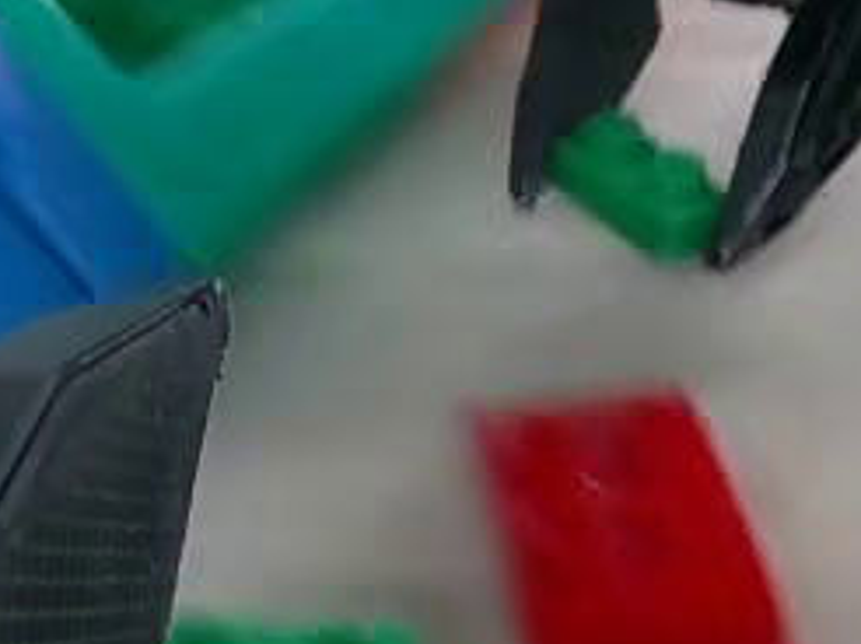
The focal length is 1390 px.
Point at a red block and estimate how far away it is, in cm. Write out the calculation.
Location: (649, 614)
Opposite edges: (515, 612), (766, 561)
Size in pixels = √((766 - 515)² + (612 - 561)²) = 256 px
Real size ≈ 3.1 cm
Depth = focal length · real size / size in pixels = 1390 · 3.1 / 256 = 16.8 cm
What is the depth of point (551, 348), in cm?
22.9
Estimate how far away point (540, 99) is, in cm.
25.4
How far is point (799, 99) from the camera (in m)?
0.234
